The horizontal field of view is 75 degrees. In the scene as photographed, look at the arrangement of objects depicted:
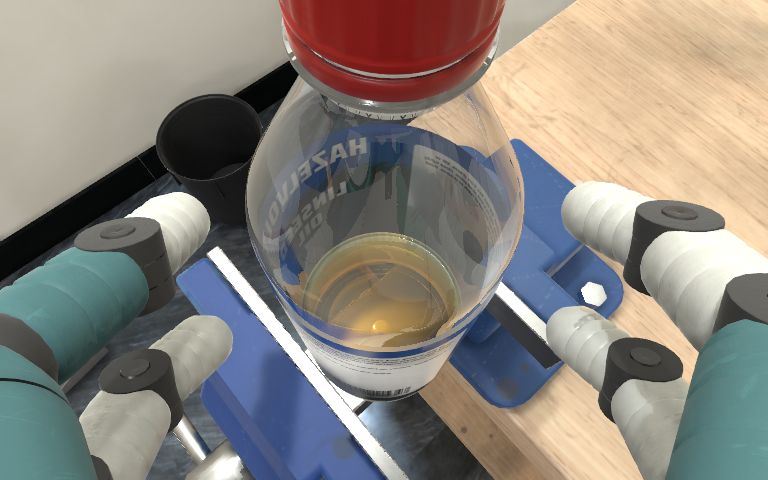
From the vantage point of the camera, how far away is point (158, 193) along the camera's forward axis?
138.6 cm

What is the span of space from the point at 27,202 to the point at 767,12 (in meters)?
1.399

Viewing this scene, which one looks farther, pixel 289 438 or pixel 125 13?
pixel 125 13

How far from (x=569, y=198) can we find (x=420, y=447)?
1115 mm

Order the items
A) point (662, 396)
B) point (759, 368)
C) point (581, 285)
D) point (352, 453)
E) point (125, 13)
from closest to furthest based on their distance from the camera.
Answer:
point (759, 368) < point (662, 396) < point (352, 453) < point (581, 285) < point (125, 13)

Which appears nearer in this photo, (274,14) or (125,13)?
(125,13)

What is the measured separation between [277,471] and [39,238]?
1335 millimetres

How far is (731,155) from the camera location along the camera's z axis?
408 millimetres

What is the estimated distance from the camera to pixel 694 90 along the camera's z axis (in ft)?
1.428

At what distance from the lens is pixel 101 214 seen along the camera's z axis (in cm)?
135.1

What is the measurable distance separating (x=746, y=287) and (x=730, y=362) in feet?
0.061

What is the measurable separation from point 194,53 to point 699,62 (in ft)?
3.590

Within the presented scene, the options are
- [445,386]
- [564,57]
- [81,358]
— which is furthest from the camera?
[445,386]

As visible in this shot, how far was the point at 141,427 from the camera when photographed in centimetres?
10.7

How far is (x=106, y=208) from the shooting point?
134.8 cm

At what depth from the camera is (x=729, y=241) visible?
9.1 centimetres

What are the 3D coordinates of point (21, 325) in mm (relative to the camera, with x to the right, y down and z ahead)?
(-55, 13, 76)

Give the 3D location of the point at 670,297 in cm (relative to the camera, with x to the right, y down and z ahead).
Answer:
(5.1, 1.0, 8.9)

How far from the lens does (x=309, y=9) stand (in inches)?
2.54

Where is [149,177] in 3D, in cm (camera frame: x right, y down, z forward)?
(-64.5, -17.2, 137.7)

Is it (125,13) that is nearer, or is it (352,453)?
(352,453)

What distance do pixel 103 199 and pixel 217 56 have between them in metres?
0.482

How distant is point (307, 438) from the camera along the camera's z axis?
0.657 feet
